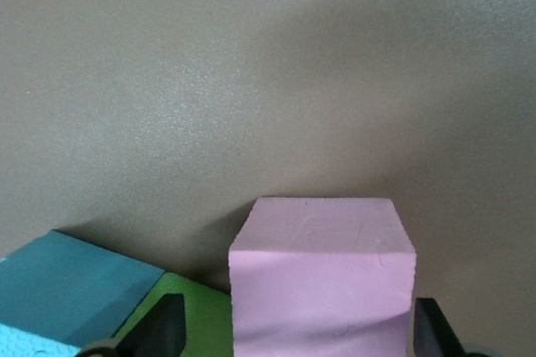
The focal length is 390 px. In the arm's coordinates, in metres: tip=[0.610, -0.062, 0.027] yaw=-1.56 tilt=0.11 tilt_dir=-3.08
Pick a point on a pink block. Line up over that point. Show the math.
Pink block: pixel (321, 311)
Where the gripper would land: (300, 317)
Error right in the picture ≈ 0.009 m
Error up in the picture ≈ 0.019 m
Picture right, in the arm's axes = (cos(yaw), sin(yaw)) = (cos(-1.56), sin(-1.56)) = (0.011, -1.000)
Picture up, in the arm's axes = (-sin(yaw), cos(yaw)) = (1.000, 0.011)
Move = error right × picture right + error up × picture up = 0.009 × (0.011, -1.000) + 0.019 × (1.000, 0.011) = (0.019, -0.009) m
Target = tip + move = (0.610, -0.062) + (0.019, -0.009) = (0.629, -0.071) m
Distance to move = √(0.019² + (-0.009)²) = 0.021 m
Lined up already (within 0.02 m)? 0.021 ≥ 0.02, so no
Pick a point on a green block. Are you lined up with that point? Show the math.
Green block: pixel (201, 356)
Where the gripper would land: (300, 317)
Error right in the picture ≈ -0.040 m
Error up in the picture ≈ -0.010 m
Picture right, in the arm's axes = (cos(yaw), sin(yaw)) = (cos(-1.56), sin(-1.56)) = (0.011, -1.000)
Picture up, in the arm's axes = (-sin(yaw), cos(yaw)) = (1.000, 0.011)
Move = error right × picture right + error up × picture up = -0.040 × (0.011, -1.000) + (-0.010) × (1.000, 0.011) = (-0.010, 0.040) m
Target = tip + move = (0.610, -0.062) + (-0.010, 0.040) = (0.600, -0.022) m
Distance to move = √((-0.010)² + 0.040²) = 0.041 m
Lined up (within 0.02 m)? 0.041 ≥ 0.02, so no
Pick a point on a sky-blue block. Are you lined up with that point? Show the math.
Sky-blue block: pixel (60, 291)
Where the gripper would land: (300, 317)
Error right in the picture ≈ -0.096 m
Error up in the picture ≈ 0.016 m
Picture right, in the arm's axes = (cos(yaw), sin(yaw)) = (cos(-1.56), sin(-1.56)) = (0.011, -1.000)
Picture up, in the arm's axes = (-sin(yaw), cos(yaw)) = (1.000, 0.011)
Move = error right × picture right + error up × picture up = -0.096 × (0.011, -1.000) + 0.016 × (1.000, 0.011) = (0.015, 0.096) m
Target = tip + move = (0.610, -0.062) + (0.015, 0.096) = (0.625, 0.034) m
Distance to move = √(0.015² + 0.096²) = 0.097 m
Lined up (within 0.02 m)? 0.097 ≥ 0.02, so no
